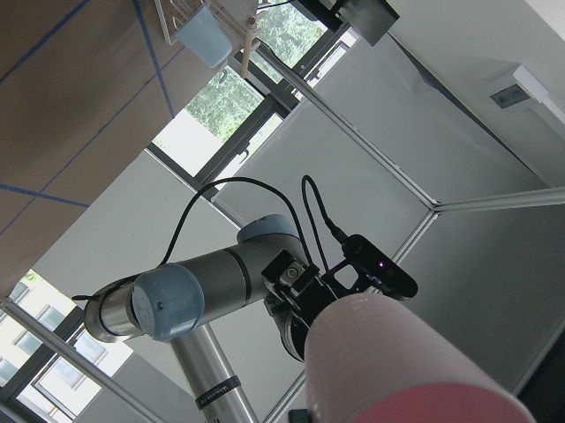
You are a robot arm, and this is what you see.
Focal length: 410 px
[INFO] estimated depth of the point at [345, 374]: 14.4 centimetres
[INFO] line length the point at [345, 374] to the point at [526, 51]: 267.8 centimetres
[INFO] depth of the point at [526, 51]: 226.4 centimetres
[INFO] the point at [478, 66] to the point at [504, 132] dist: 60.5 centimetres
